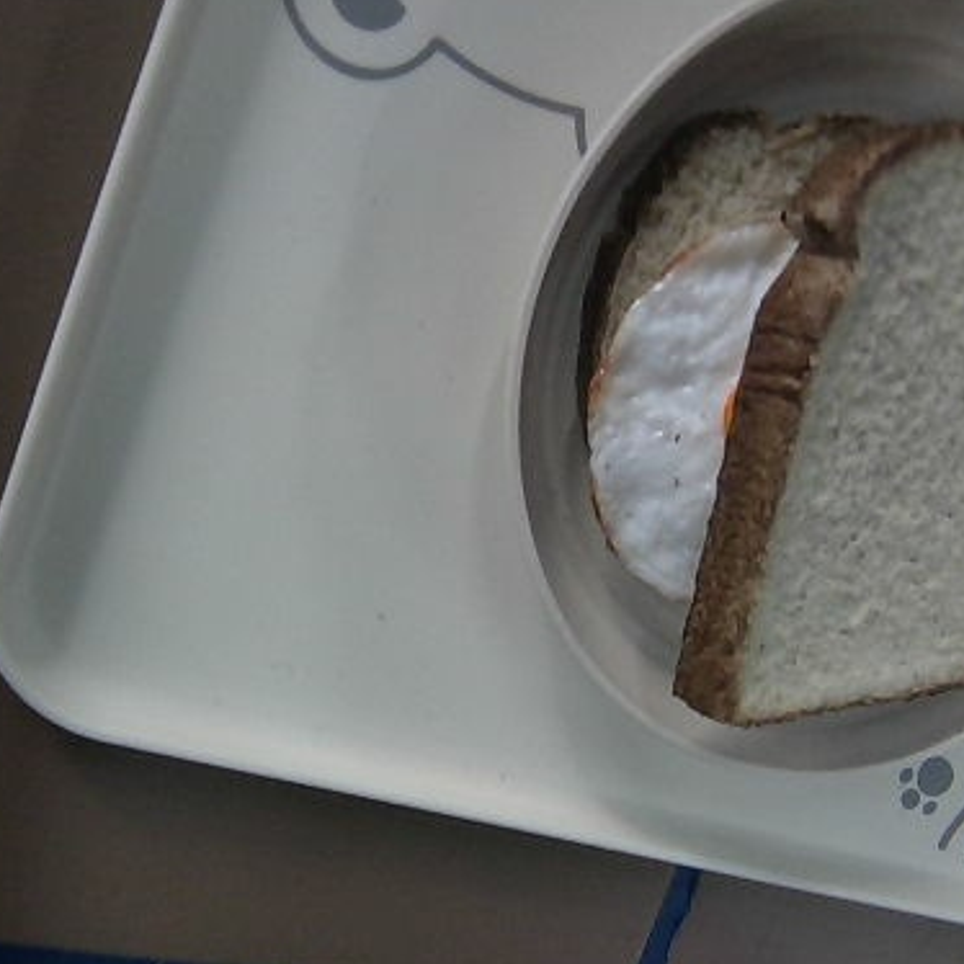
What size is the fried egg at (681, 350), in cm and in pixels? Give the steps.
Actual size: about 7.4 cm
Endpoints: (620, 559), (716, 235)
Size in pixels = sqrt((716 - 620)^2 + (559 - 235)^2) = 338 px
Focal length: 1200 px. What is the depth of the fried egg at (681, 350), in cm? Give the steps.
Depth = focal length * actual size / size in pixels = 1200 * 7.4 / 338 = 26.3 cm
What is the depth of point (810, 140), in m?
0.258
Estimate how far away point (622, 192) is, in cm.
26.8
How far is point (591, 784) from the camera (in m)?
0.330
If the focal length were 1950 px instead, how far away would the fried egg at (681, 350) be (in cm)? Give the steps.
Depth = focal length * actual size / size in pixels = 1950 * 7.4 / 338 = 42.7 cm
